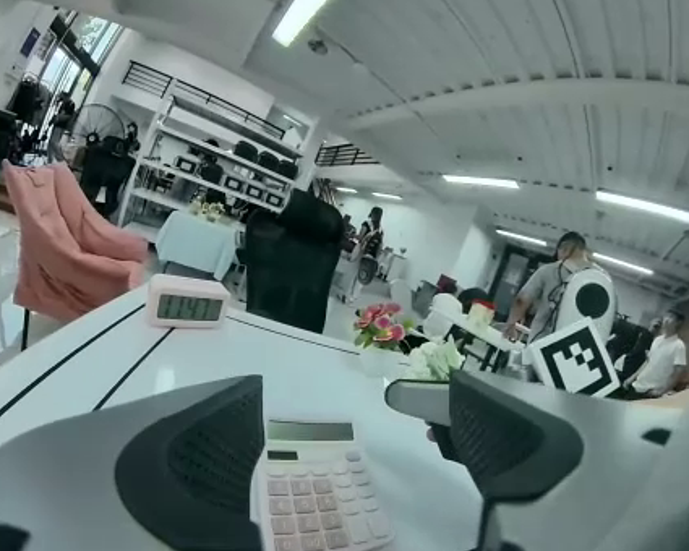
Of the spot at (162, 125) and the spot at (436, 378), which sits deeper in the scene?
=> Of the spot at (162, 125) and the spot at (436, 378), the more distant from the viewpoint is the spot at (162, 125).
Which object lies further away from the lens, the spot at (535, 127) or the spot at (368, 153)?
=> Of the two, the spot at (535, 127) and the spot at (368, 153), the farther is the spot at (368, 153).
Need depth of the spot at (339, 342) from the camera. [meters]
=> The camera is separated from the spot at (339, 342) by 0.59m.
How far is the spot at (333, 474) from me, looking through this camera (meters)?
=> The z-distance from the camera to the spot at (333, 474) is 0.22m.
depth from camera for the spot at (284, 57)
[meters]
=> The distance from the camera to the spot at (284, 57) comes out to 2.32m.
